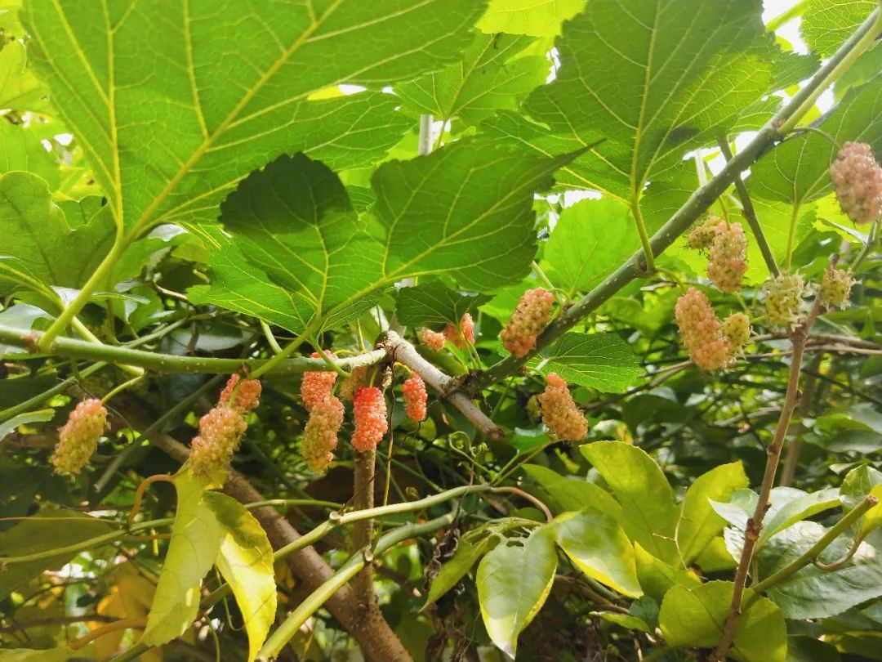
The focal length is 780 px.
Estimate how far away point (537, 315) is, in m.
0.242
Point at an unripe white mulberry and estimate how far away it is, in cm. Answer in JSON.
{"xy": [79, 437], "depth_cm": 24.3}
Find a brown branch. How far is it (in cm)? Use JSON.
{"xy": [439, 383], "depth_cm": 27.6}
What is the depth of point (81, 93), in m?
0.186
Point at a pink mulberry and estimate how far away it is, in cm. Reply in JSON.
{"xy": [701, 331], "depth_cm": 22.6}
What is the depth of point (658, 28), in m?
0.198
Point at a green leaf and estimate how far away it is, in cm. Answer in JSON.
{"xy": [184, 563], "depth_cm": 22.2}
